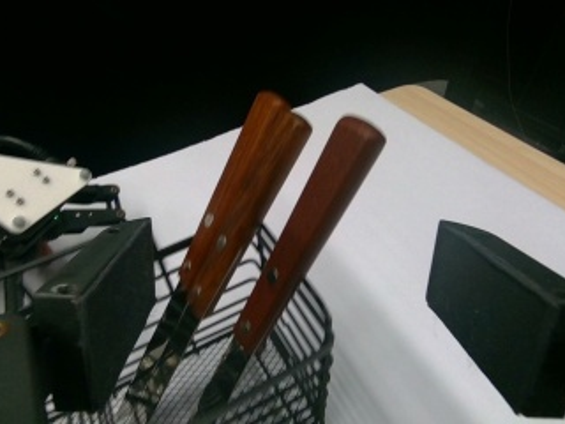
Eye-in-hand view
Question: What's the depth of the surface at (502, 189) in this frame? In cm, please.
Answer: ~39 cm.

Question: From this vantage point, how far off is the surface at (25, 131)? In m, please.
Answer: ~0.83 m.

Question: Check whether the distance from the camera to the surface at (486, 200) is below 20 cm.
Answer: No.

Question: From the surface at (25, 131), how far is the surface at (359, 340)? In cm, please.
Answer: ~89 cm.

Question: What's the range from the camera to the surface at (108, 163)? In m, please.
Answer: ~0.98 m.

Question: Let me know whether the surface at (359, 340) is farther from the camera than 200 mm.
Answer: Yes.

